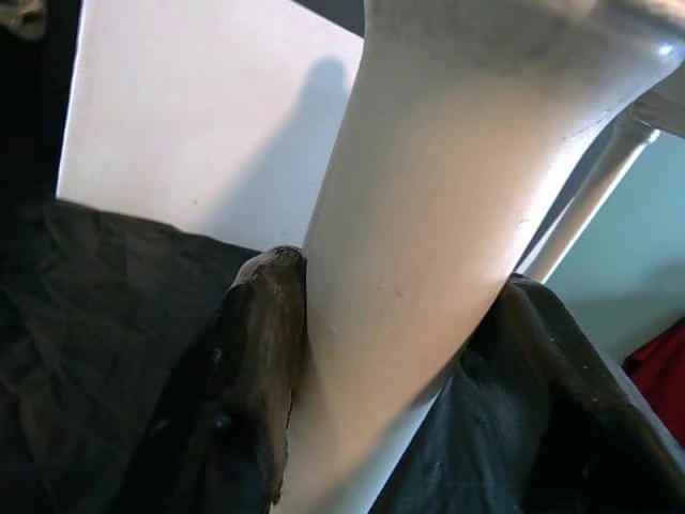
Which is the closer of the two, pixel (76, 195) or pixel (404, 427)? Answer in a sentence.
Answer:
Pixel (404, 427) is in front.
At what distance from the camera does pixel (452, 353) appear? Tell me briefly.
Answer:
Approximately 79 millimeters.
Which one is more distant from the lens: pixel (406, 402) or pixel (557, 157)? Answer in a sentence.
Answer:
Pixel (406, 402) is farther.
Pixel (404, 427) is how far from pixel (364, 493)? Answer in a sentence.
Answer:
It's about 21 millimeters.
